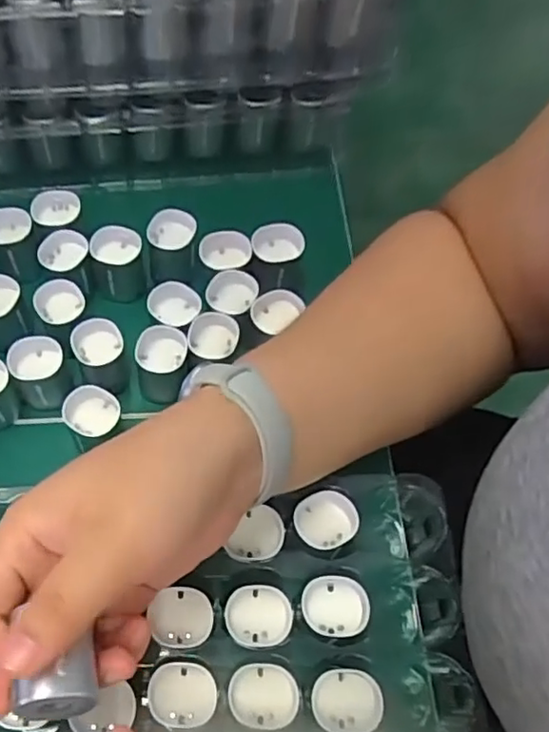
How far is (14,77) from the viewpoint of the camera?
39.1cm

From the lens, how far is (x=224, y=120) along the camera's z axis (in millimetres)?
454

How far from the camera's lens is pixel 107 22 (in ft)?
1.212

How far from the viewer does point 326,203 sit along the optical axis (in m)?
0.497

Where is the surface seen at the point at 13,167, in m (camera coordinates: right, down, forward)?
(-0.188, -0.132, 0.437)

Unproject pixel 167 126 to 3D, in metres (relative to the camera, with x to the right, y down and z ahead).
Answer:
(-0.078, -0.147, 0.434)

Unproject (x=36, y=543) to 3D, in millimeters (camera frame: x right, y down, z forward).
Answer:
(-88, 66, 204)

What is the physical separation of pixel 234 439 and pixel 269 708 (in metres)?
0.128

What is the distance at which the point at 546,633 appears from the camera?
225mm

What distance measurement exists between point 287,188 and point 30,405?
0.245 m

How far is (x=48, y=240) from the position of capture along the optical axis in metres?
0.379

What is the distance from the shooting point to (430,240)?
367mm

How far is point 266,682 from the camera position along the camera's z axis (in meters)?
0.263

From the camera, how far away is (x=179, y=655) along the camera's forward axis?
25.7 centimetres

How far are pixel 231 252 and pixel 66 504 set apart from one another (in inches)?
9.12
